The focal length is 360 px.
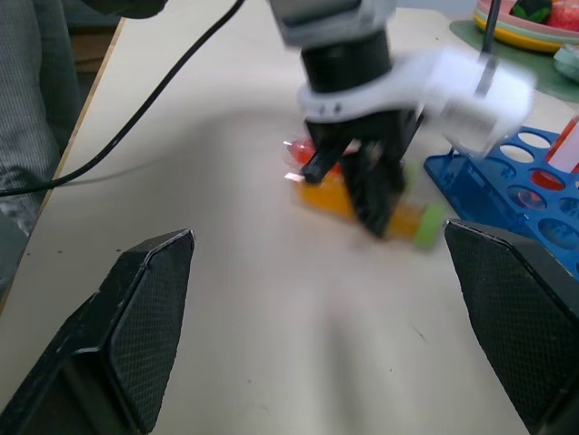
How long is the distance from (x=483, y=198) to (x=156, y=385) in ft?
0.88

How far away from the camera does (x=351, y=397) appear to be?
0.583ft

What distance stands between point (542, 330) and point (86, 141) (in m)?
0.33

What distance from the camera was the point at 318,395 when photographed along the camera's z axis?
0.578ft

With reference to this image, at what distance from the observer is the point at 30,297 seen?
0.20 meters

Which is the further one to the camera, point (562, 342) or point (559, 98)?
point (559, 98)

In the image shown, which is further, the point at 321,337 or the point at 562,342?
the point at 321,337

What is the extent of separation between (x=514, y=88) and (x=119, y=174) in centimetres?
26.0

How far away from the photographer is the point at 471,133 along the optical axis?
180 mm

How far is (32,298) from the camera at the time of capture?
0.649ft

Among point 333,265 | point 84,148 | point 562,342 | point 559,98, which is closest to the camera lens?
point 562,342

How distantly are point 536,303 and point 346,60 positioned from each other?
0.16 m

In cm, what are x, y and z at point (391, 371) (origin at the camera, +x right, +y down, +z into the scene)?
(5.4, 8.2, 19.0)

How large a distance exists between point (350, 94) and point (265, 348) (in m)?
0.15

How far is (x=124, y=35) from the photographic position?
463 millimetres

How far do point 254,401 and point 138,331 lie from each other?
0.411 ft

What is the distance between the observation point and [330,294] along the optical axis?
0.724 feet

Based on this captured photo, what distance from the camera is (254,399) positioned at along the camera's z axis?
0.17 meters

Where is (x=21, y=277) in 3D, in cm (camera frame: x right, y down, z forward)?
(-15.7, 3.5, 20.6)

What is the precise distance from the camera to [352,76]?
197mm

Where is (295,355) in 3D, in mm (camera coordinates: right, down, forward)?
(3, 73, 190)

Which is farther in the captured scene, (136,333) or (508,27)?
(508,27)

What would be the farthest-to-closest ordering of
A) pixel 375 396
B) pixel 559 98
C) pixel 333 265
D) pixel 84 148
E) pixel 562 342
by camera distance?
pixel 559 98 > pixel 84 148 > pixel 333 265 > pixel 375 396 > pixel 562 342
